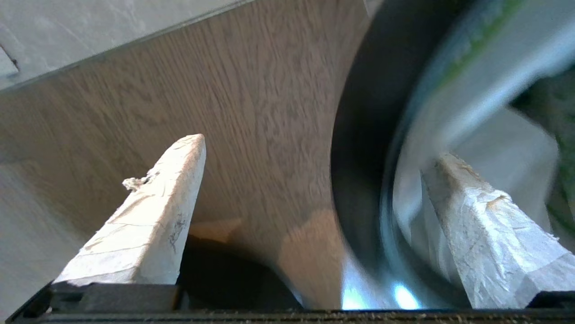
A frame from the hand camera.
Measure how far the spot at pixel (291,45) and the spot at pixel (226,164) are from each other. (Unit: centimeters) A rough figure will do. Best guess: 25 cm.
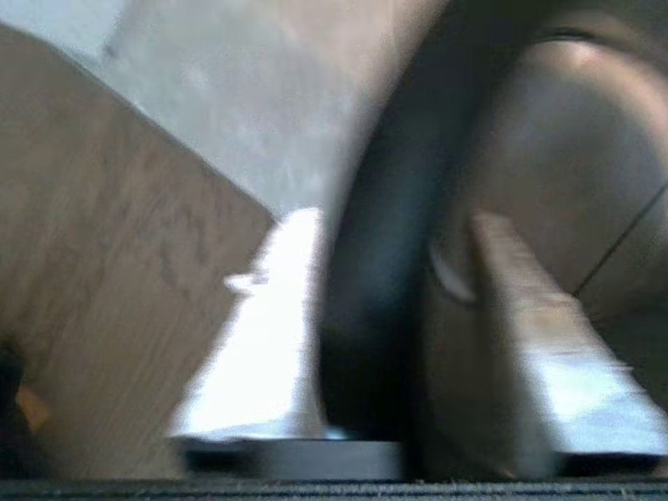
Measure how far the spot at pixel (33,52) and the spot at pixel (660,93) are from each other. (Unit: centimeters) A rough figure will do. Best guess: 65 cm.
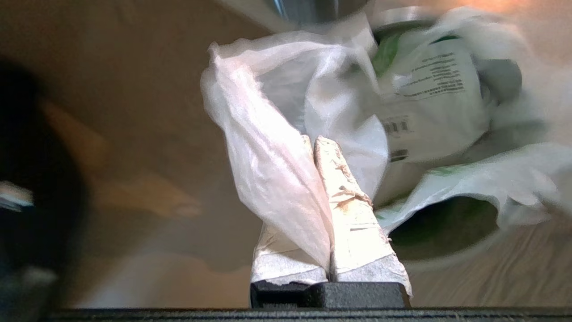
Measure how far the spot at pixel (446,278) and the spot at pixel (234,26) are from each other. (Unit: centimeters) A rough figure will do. Best guess: 66 cm.
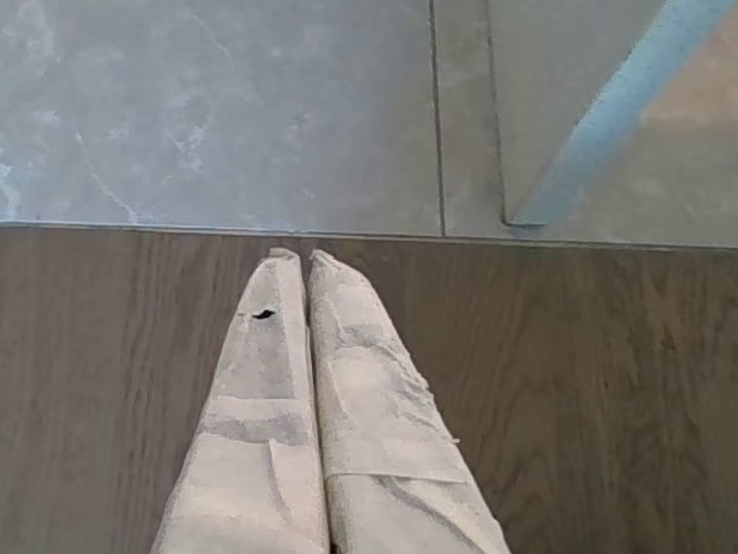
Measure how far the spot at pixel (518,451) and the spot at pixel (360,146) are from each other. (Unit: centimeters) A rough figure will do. Best guess: 35 cm.
